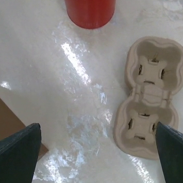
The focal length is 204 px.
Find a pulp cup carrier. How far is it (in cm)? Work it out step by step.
Pixel: (151, 100)
Edge pixels: (139, 157), (162, 38)
Size in the image = sqrt((162 - 139)^2 + (157 - 38)^2) = 121 px
True size ≈ 21.5 cm
Depth = focal length * true size / size in the image = 204 * 21.5 / 121 = 36.2 cm
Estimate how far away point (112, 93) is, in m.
0.42
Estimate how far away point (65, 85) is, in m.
0.42
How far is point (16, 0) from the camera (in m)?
0.44
